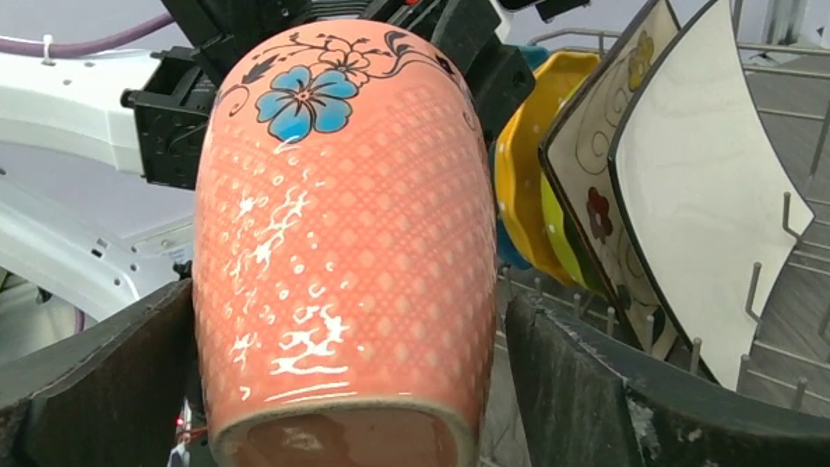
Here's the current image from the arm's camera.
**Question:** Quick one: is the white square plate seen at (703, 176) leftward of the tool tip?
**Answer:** No

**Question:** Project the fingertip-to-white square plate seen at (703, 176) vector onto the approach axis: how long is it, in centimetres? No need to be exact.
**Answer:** 21 cm

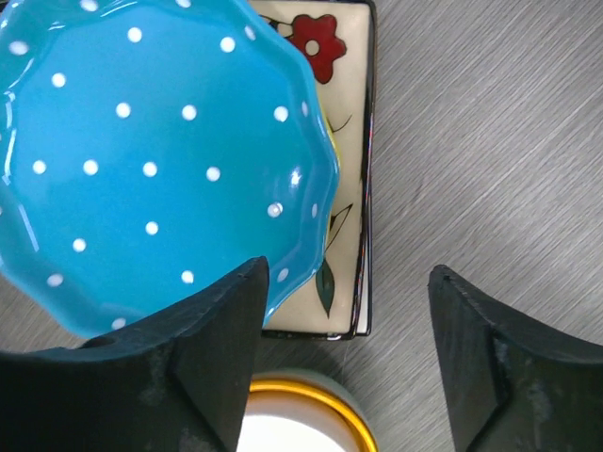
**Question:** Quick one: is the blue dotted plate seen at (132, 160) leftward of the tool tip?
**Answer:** Yes

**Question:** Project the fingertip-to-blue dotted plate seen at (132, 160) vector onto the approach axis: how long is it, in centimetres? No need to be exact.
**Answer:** 8 cm

